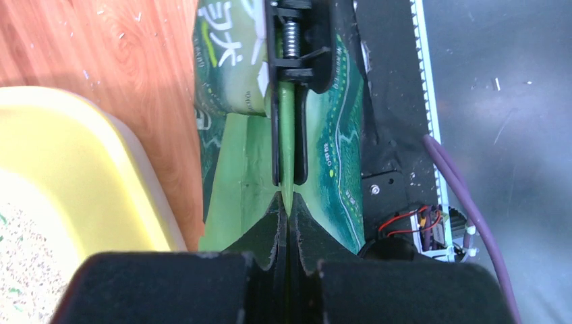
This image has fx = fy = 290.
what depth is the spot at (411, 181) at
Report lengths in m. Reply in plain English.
Close to 0.32 metres.
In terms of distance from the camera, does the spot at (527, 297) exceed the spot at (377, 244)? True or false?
true
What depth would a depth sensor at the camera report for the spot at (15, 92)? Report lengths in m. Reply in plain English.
Maybe 0.21 metres.
